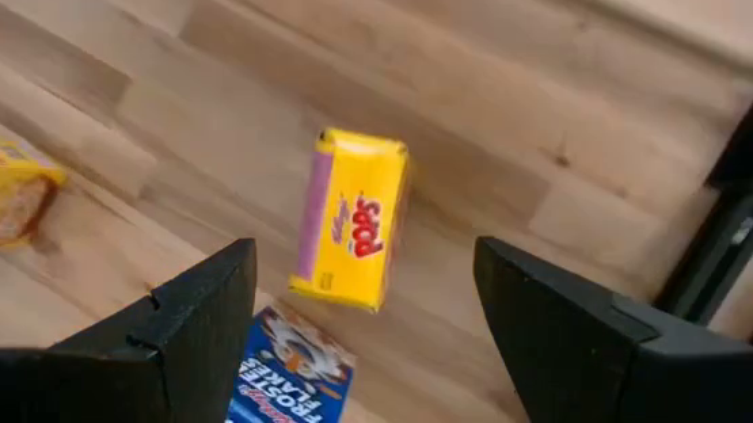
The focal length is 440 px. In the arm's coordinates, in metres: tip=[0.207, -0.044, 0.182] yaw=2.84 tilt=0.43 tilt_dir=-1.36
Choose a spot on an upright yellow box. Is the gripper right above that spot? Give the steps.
Upright yellow box: pixel (353, 218)
Spot straight below the gripper: (395, 225)
Error right in the picture ~ -0.018 m
Error up in the picture ~ 0.003 m
Picture right, in the arm's axes = (cos(yaw), sin(yaw)) = (cos(2.84), sin(2.84)) = (-0.955, 0.297)
Picture up, in the arm's axes = (-sin(yaw), cos(yaw)) = (-0.297, -0.955)
Move = error right * picture right + error up * picture up = -0.018 * (-0.955, 0.297) + 0.003 * (-0.297, -0.955) = (0.016, -0.008) m
New position = tip + move = (0.207, -0.044) + (0.016, -0.008) = (0.223, -0.052) m
Distance to move = sqrt(0.016**2 + (-0.008)**2) = 0.018 m
Lined up (within 0.02 m)? 0.018 < 0.02, so yes
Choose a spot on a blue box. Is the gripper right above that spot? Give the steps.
Blue box: pixel (299, 376)
Spot straight below the gripper: (395, 225)
Error right in the picture ~ -0.057 m
Error up in the picture ~ -0.090 m
Picture right, in the arm's axes = (cos(yaw), sin(yaw)) = (cos(2.84), sin(2.84)) = (-0.955, 0.297)
Picture up, in the arm's axes = (-sin(yaw), cos(yaw)) = (-0.297, -0.955)
Move = error right * picture right + error up * picture up = -0.057 * (-0.955, 0.297) + (-0.090) * (-0.297, -0.955) = (0.081, 0.069) m
New position = tip + move = (0.207, -0.044) + (0.081, 0.069) = (0.288, 0.025) m
Distance to move = sqrt(0.081**2 + 0.069**2) = 0.106 m
Lined up (within 0.02 m)? 0.106 >= 0.02, so no
